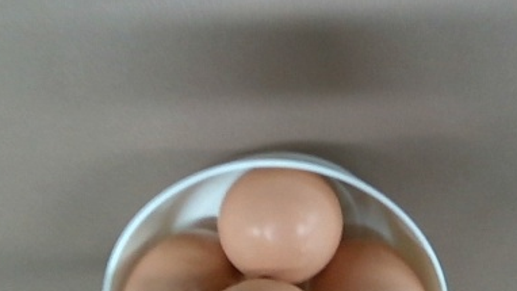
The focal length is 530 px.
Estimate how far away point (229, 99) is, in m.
0.20
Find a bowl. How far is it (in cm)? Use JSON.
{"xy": [186, 206], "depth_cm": 19.1}
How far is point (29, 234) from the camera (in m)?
0.22
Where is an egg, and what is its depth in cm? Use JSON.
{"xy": [279, 219], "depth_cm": 16.4}
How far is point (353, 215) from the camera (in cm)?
20.1
